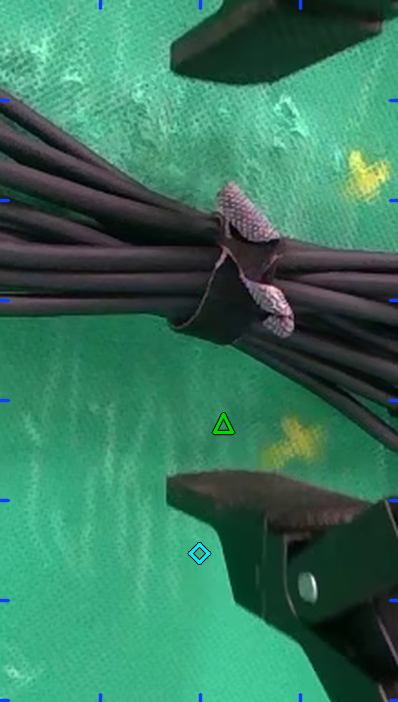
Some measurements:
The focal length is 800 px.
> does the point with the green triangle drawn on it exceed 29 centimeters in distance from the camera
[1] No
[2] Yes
[1]
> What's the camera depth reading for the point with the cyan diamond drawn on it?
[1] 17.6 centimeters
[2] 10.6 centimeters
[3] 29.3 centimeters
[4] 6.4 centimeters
[1]
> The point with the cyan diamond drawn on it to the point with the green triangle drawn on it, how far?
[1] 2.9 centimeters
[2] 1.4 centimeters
[1]
